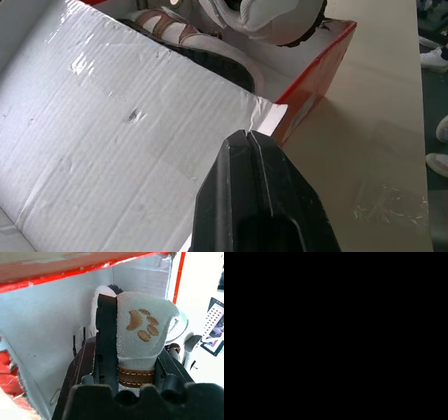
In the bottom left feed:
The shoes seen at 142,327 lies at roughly 3in from the camera.
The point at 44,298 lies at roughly 6in from the camera.
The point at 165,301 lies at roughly 3in from the camera.
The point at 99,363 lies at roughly 3in from the camera.
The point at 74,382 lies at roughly 2in from the camera.
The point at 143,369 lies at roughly 3in from the camera.
